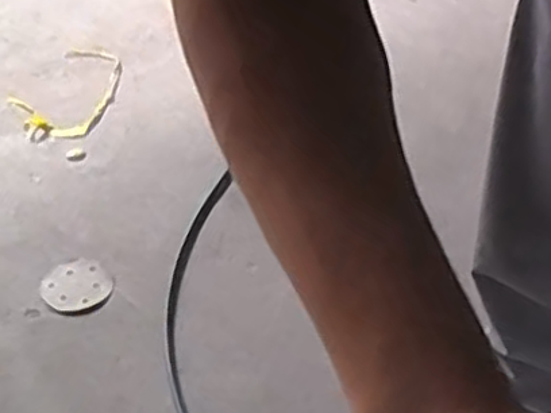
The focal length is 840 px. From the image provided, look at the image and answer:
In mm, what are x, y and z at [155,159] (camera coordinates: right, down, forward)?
(-218, -81, 1543)

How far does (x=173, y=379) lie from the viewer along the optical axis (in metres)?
1.177

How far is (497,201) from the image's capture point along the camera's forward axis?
72.1 centimetres

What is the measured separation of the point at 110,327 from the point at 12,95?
65.3 centimetres

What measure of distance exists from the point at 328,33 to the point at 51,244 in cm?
109.1

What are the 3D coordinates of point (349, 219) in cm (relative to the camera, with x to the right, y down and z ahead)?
(2.8, 0.6, 32.8)

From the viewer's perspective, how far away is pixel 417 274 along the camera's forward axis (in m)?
0.317

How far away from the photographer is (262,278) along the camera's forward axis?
1.319m

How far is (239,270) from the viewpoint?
133.0 centimetres

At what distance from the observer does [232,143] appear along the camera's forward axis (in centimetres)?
36.6

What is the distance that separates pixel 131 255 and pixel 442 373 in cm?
110.4

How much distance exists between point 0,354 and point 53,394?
0.394ft

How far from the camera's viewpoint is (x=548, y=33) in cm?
63.8

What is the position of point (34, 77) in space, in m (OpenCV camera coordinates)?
(-0.494, -0.259, 1.745)

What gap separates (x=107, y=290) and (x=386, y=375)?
1.046 meters

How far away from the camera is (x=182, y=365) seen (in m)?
1.197

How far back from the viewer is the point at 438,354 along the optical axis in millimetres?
306
